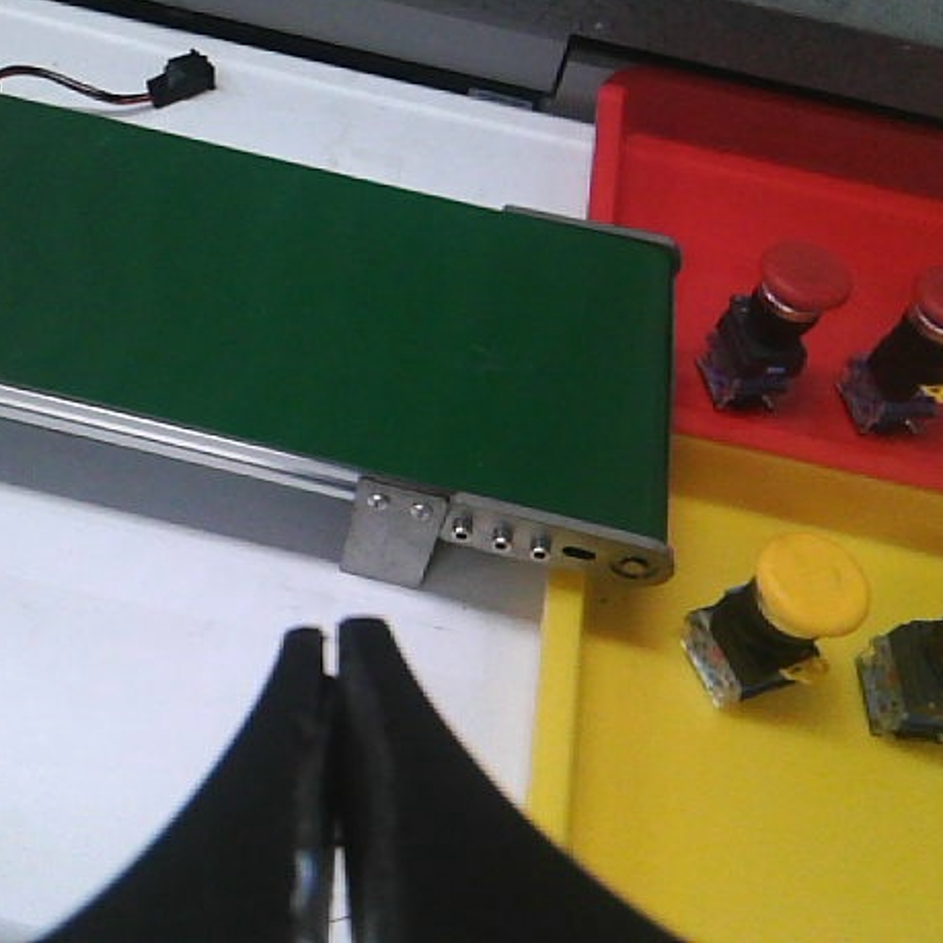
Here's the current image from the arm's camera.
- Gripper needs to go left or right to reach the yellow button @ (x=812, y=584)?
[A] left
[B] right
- [B] right
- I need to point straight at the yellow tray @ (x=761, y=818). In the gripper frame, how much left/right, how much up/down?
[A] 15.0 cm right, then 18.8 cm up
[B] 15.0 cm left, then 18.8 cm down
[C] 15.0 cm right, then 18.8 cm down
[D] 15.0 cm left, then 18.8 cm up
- [C] 15.0 cm right, then 18.8 cm down
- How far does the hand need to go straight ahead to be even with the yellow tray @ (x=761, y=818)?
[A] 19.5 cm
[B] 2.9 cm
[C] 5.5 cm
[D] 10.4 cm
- [A] 19.5 cm
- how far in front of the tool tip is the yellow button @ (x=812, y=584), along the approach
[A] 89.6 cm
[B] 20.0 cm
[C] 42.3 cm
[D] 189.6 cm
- [B] 20.0 cm
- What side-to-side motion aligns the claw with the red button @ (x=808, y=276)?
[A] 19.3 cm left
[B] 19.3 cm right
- [B] 19.3 cm right
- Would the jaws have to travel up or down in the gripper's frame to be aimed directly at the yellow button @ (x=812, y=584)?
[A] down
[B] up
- [A] down
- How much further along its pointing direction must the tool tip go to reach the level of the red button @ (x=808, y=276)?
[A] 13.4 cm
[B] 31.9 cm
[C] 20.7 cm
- [B] 31.9 cm
